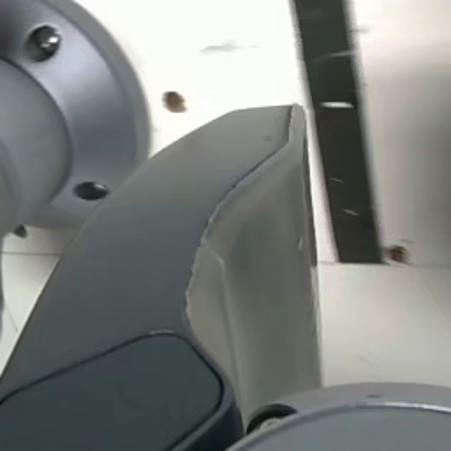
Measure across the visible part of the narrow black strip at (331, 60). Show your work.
Real size: about 1.8 cm
Edge pixels: (302, 65), (355, 57)
Size in the image = sqrt((355 - 302)^2 + (65 - 57)^2) = 54 px
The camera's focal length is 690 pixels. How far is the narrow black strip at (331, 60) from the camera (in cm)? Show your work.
Depth = focal length * real size / size in the image = 690 * 1.8 / 54 = 23.0 cm
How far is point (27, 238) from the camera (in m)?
0.32
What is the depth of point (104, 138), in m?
0.26
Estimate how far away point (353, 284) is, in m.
0.28
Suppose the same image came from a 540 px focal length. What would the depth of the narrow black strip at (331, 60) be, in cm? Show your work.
Depth = focal length * real size / size in the image = 540 * 1.8 / 54 = 18.0 cm
